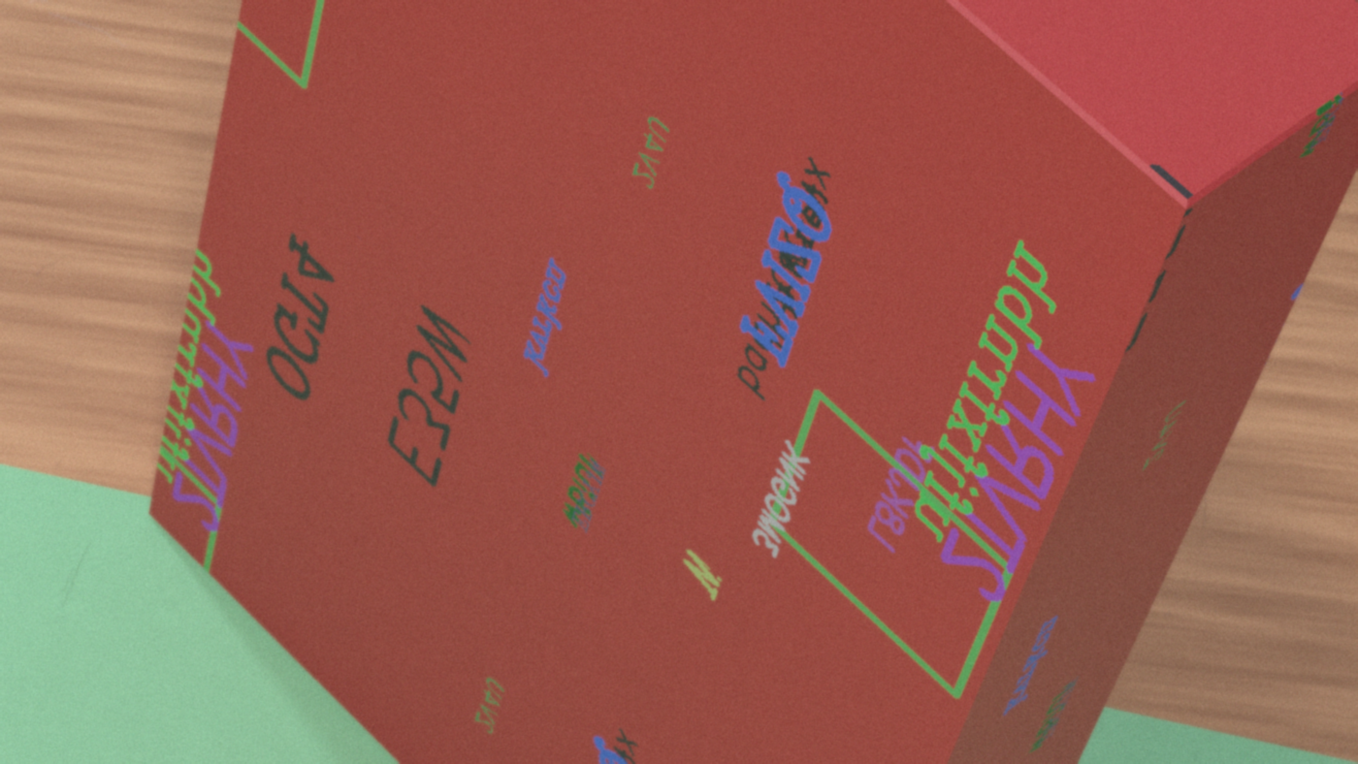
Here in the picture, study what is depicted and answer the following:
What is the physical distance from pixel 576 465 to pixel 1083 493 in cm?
12.1

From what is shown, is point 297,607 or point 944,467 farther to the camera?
point 297,607

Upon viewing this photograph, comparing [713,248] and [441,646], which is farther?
[441,646]

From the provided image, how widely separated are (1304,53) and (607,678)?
0.21m

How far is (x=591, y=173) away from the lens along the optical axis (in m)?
0.80

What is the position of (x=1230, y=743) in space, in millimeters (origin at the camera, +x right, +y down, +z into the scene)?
(113, 74, 985)

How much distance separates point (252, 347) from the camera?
904 mm

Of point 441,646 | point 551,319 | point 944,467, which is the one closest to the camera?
point 944,467

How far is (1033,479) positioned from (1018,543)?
1.5 centimetres

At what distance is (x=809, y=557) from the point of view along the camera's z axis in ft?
2.63

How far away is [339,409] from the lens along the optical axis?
35.10 inches

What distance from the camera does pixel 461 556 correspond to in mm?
886

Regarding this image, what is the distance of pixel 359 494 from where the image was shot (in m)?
0.90

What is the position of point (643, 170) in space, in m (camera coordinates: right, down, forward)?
(-0.006, -0.035, 0.783)

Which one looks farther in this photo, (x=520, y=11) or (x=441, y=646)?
(x=441, y=646)

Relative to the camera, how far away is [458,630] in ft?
2.95

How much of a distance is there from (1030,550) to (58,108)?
34.3 centimetres

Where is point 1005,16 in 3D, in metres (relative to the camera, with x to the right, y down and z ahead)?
(0.048, -0.054, 0.706)

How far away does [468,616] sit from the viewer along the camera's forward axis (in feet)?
2.93

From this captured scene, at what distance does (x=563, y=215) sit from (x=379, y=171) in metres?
0.05

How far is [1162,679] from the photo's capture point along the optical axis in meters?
0.99

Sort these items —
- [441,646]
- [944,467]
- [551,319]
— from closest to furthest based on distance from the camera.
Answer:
[944,467]
[551,319]
[441,646]

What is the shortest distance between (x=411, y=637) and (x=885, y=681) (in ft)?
0.45
